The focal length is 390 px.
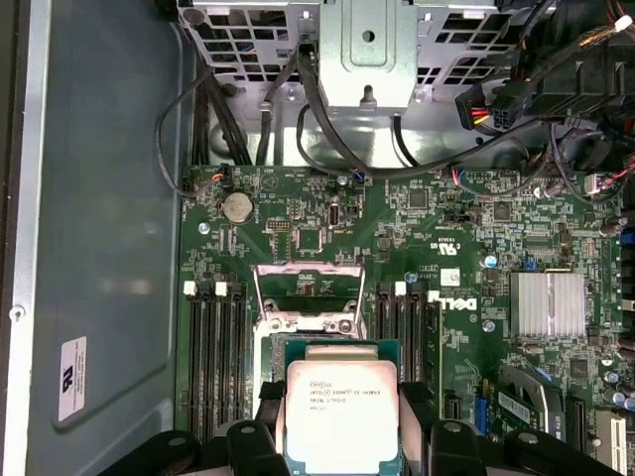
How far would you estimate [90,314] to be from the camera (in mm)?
169

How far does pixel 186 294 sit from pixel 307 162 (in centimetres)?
12.4

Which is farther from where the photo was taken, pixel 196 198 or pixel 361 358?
pixel 196 198

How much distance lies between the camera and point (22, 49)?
0.406ft

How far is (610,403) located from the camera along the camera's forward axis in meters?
0.26

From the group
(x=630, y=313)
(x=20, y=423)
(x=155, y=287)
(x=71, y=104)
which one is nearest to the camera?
(x=20, y=423)

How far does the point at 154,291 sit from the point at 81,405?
3.23 inches

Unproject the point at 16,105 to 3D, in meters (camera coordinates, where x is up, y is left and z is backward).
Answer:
(0.043, 0.095, -0.122)

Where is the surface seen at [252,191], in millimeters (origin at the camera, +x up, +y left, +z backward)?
(35, 45, -271)

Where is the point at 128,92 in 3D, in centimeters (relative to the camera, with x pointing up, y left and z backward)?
(7.6, 9.5, -19.6)

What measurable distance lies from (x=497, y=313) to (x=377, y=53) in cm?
18.4

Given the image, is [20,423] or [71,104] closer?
[20,423]

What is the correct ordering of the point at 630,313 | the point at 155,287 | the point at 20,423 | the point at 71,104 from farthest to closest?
the point at 630,313 → the point at 155,287 → the point at 71,104 → the point at 20,423

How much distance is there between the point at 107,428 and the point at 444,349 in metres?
0.20

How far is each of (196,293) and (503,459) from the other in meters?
0.20

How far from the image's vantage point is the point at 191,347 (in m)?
0.26

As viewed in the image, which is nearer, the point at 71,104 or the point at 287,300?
the point at 71,104

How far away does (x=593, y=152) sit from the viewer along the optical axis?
0.874ft

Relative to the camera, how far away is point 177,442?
0.10m

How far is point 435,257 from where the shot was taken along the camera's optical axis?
0.27 m

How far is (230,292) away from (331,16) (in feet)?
0.56

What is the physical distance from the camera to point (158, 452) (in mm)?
95

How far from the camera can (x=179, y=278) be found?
268 mm
